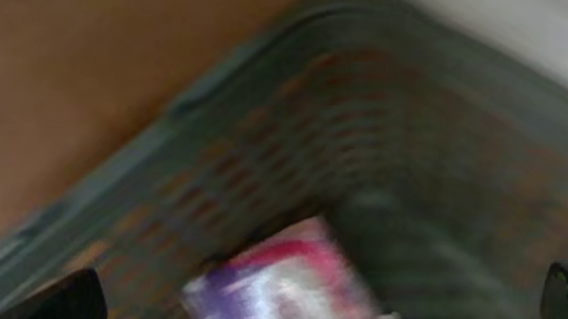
Which is the far one, the spot at pixel (231, 14) or the spot at pixel (440, 154)?
Answer:
The spot at pixel (231, 14).
Tell me if the spot at pixel (515, 84) is nearer to the camera than 33 centimetres.
Answer:
Yes.
what depth is the spot at pixel (230, 110) at
[centimetres] Roughly is fine. Don't use digits.
Answer:
Thirty centimetres.
What distance is the spot at pixel (330, 305) from the camera at (centimetres)? Roughly is fine. Don't use digits.
Answer:
Thirty-nine centimetres.
What's the z-distance of the spot at pixel (19, 122) from the camera (centimetres)? Roughly is fine. Don't use digits.
Answer:
Forty-three centimetres.
Give me the range from the camera to the spot at pixel (567, 227). [centimetres] Roughly is fine. Don't use digits.
Answer:
Twenty-nine centimetres.
